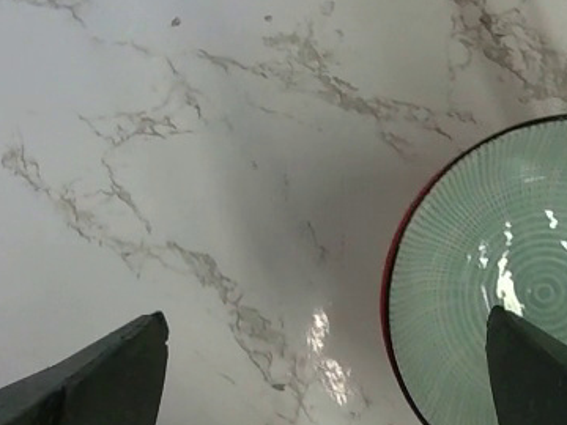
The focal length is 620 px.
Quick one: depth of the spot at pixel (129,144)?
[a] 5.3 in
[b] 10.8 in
[b]
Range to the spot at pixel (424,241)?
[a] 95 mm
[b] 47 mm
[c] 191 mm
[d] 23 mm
[c]
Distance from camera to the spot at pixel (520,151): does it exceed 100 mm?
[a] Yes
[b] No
[a]
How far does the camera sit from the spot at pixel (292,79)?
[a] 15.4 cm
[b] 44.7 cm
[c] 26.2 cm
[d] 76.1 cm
[c]
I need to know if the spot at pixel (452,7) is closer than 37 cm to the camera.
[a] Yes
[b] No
[a]
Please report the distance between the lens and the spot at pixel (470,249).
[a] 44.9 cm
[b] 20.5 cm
[b]
